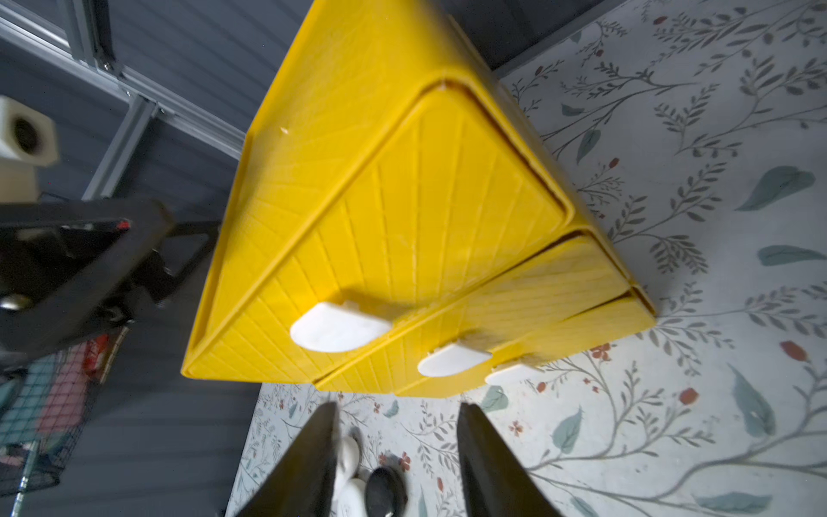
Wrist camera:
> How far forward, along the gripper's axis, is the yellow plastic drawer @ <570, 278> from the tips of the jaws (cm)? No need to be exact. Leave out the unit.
5
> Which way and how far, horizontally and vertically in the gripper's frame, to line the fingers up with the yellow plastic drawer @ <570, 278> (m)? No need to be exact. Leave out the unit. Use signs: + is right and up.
[0.07, 0.02]
